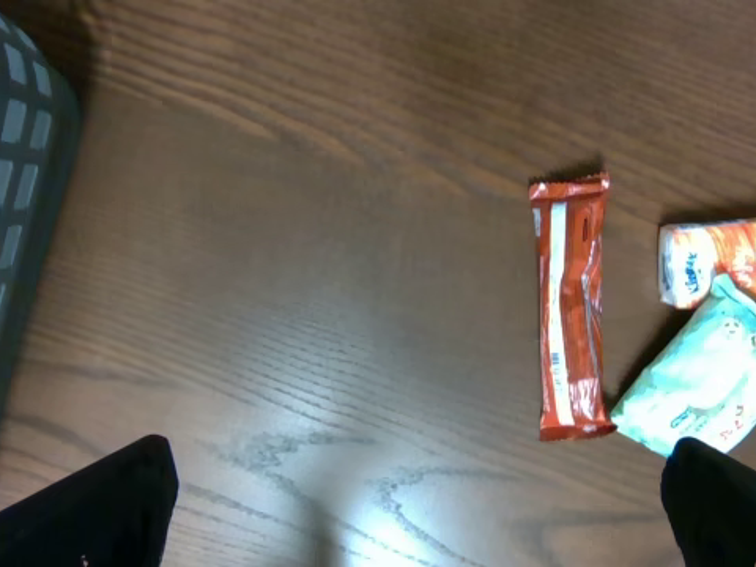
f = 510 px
> How far ahead of the fingertips, along the gripper's axis, is the teal packet at (700, 396)? [cm]
19.2
> Find the distance between the small orange packet at (737, 249) and the camera. [cm]
32.6
> Tell me if the tool tip is pointed at the brown-orange snack bar at (569, 202) with no more than 4.4 cm of miss. True or false?
False.
